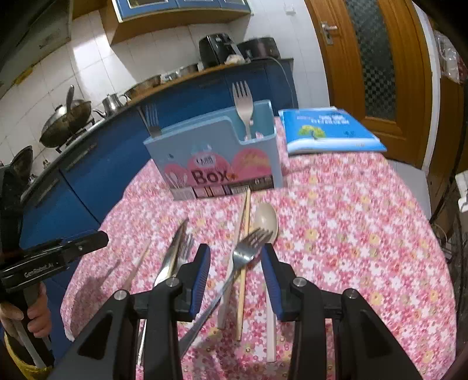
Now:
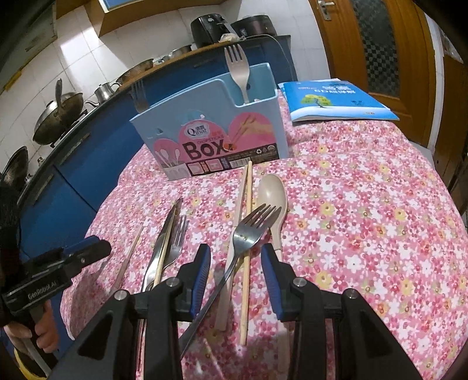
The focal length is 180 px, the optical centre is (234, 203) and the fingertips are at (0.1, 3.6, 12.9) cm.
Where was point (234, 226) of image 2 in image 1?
[233, 245]
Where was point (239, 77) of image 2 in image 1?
[244, 113]
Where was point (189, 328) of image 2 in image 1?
[191, 330]
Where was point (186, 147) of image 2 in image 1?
[194, 173]
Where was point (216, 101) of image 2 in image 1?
[223, 137]
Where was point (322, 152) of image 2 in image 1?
[312, 183]
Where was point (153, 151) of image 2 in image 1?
[163, 173]
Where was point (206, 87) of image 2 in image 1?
[216, 124]
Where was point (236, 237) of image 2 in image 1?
[235, 254]
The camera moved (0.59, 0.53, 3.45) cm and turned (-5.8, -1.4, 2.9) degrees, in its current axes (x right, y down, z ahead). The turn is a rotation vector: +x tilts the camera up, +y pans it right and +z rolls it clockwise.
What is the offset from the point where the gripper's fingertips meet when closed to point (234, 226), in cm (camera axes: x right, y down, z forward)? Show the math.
In image 1: (233, 245)
Lens distortion: small
With the camera's turn undone = (233, 245) rotated by (5.8, 1.4, -2.9) degrees = (239, 226)
Shift in x = 239 - 234 = 5 px, too small to triangulate
Depth by eye ≈ 16.1 cm
Right of the camera = (x - centre x) × depth / focal length = (234 - 234) × 16.1 / 180 = 0.0 cm
Down from the camera = (y - centre y) × depth / focal length = (226 - 203) × 16.1 / 180 = 2.1 cm
Offset = (right, down, depth) - fingertips = (0.0, 2.1, 16.1) - (0.1, 3.6, 12.9) = (-0.1, -1.5, 3.2) cm
Between the fingers? no
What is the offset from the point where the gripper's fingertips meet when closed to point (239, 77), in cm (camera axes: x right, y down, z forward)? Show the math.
In image 1: (244, 113)
Lens distortion: too large to triangulate
Depth by eye ≈ 18.4 cm
Right of the camera ≈ 0.6 cm
Down from the camera ≈ -15.6 cm
Offset = (right, down, depth) - fingertips = (0.6, -15.6, 18.4) - (0.1, 3.6, 12.9) = (0.5, -19.2, 5.5) cm
Between the fingers? no
